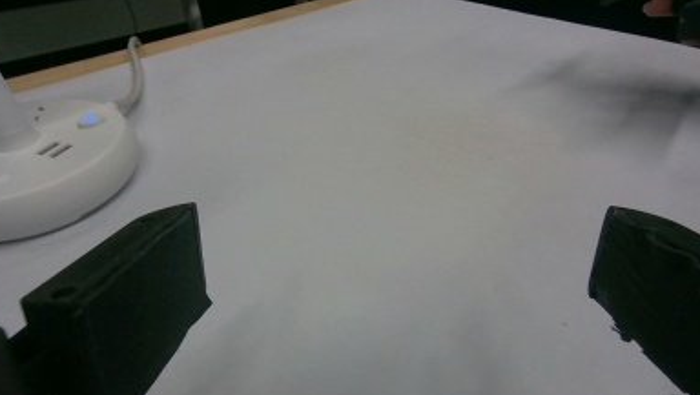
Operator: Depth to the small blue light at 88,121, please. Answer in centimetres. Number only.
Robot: 24.8
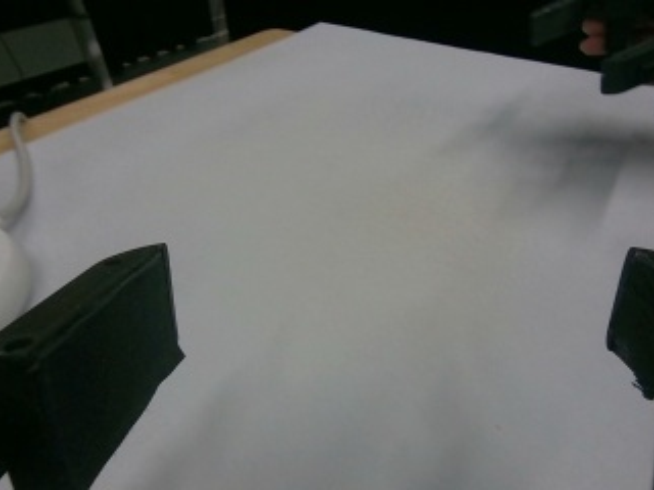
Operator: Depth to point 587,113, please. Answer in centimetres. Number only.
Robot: 43.6
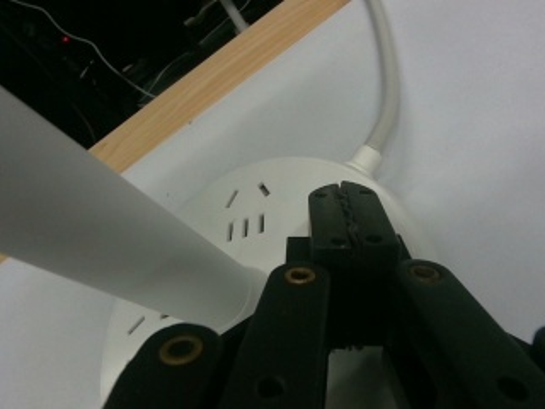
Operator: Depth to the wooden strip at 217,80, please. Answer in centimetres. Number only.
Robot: 28.4
